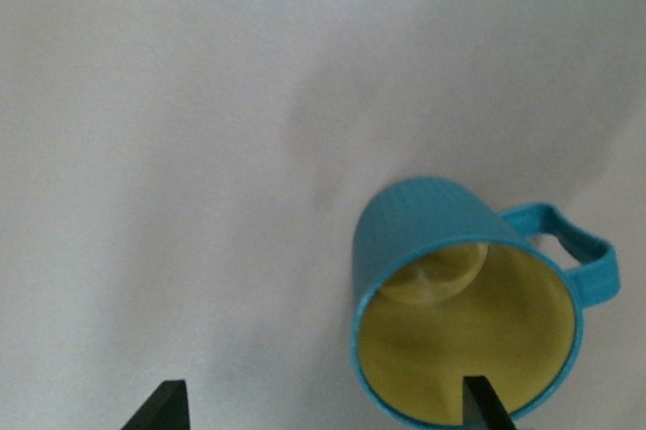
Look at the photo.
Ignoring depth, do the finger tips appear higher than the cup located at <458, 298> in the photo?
No
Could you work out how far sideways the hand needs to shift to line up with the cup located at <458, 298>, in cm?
Right: 6.4 cm
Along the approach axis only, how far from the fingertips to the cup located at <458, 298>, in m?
0.079 m
